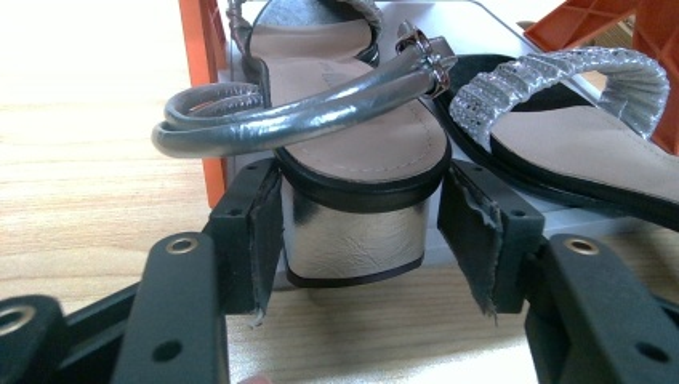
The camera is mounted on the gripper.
Operator: need distance pixel (409, 95) to the orange leg at (196, 42)
Use meters.
Robot: 0.081
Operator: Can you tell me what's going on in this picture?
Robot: A gripper with dark jaws is positioned around the heel of a silver sandal, with another strappy sandal beside it on a pale surface with orange parts around it.
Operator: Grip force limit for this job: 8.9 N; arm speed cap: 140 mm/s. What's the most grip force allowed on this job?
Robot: The grip force limit is 8.9 N.
Operator: I need the actual distance from pixel (329, 117) to the silver block-heel sandal at (353, 152), not the on-screen one. Use meters.
Robot: 0.011
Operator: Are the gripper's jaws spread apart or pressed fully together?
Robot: The jaws are spread apart, with part of a shoe between them.
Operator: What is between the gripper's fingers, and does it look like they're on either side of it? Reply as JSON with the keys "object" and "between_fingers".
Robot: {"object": "heel of a silver sandal", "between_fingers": true}
Operator: Distance of the orange leg at (196, 42) from the lens? Use meters.
Robot: 0.124
